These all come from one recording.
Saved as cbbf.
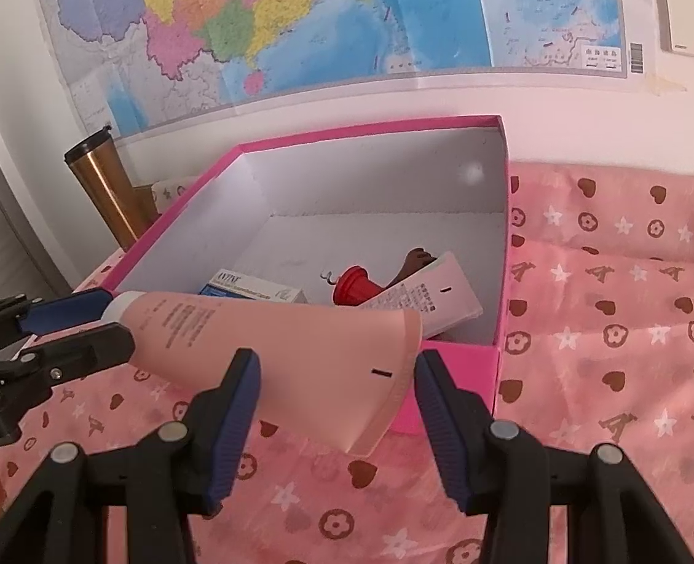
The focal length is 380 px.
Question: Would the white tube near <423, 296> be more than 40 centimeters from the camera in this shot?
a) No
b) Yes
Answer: a

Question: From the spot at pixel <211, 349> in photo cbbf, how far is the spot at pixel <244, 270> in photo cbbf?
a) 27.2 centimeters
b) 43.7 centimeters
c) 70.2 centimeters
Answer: a

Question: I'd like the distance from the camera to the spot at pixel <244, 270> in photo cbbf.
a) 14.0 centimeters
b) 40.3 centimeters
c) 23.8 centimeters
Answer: b

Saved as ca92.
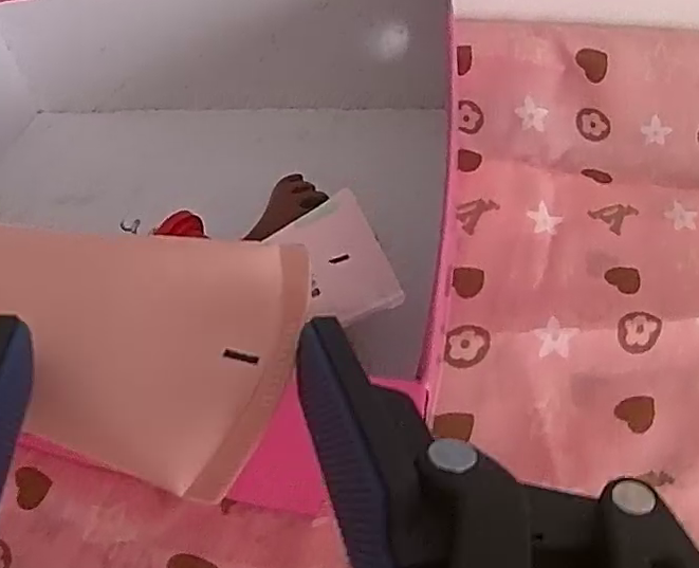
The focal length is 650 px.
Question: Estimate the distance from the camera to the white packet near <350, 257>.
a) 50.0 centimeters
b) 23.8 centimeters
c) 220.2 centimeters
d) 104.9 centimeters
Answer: b

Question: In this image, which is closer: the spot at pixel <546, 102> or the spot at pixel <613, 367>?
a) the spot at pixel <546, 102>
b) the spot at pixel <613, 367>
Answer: b

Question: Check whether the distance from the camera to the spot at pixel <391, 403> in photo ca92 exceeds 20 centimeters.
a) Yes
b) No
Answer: b

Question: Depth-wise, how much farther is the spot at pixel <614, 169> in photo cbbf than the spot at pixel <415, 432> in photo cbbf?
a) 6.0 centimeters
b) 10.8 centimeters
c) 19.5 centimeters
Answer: a

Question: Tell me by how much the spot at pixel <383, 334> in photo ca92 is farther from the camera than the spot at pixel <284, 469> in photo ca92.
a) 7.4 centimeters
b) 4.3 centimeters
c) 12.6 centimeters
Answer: a

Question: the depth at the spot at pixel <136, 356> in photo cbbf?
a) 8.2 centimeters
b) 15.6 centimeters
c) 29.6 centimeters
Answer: b

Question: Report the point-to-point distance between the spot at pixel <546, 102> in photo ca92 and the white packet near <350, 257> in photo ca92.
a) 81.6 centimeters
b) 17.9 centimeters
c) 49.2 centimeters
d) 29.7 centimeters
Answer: b

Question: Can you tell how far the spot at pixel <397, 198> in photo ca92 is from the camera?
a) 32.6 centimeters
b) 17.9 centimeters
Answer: a

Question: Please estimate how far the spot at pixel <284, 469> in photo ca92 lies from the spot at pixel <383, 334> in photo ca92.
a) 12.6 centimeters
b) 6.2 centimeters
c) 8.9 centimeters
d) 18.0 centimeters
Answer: c

